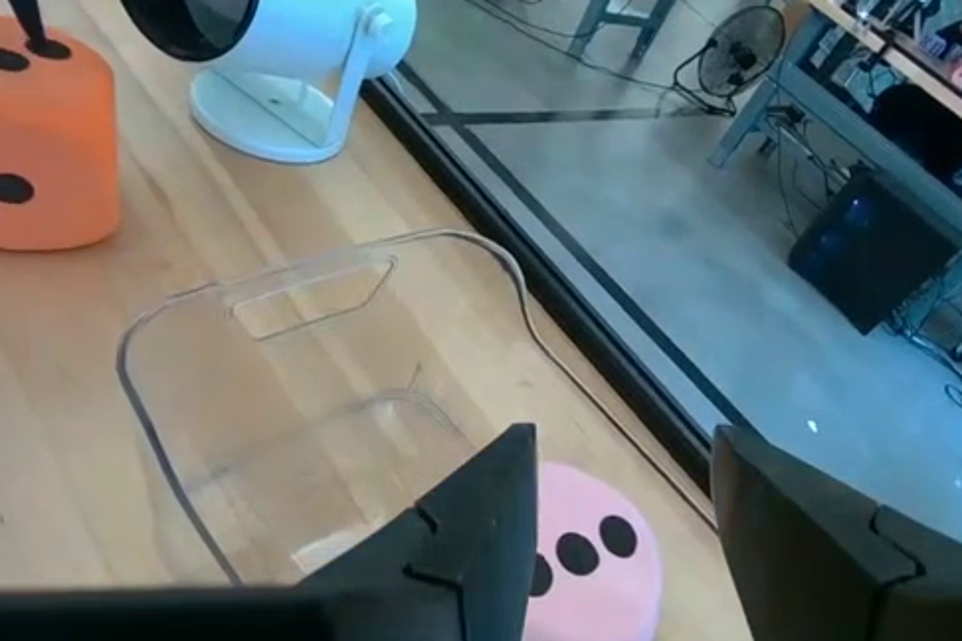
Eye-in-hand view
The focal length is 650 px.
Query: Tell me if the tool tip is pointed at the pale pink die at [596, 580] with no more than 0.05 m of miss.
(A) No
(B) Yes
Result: (A) No
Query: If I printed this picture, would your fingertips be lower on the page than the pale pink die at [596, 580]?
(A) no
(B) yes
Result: (A) no
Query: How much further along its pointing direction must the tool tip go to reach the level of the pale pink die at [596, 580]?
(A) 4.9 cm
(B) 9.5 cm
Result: (B) 9.5 cm
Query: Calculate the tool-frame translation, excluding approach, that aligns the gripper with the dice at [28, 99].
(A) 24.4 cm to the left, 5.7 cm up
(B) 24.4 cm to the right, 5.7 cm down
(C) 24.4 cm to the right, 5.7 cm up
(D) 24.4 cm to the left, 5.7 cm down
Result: (A) 24.4 cm to the left, 5.7 cm up
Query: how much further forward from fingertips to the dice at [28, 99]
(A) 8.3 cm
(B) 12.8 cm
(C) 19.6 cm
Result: (C) 19.6 cm
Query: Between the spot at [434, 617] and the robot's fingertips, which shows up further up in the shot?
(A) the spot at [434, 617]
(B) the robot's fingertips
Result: (B) the robot's fingertips
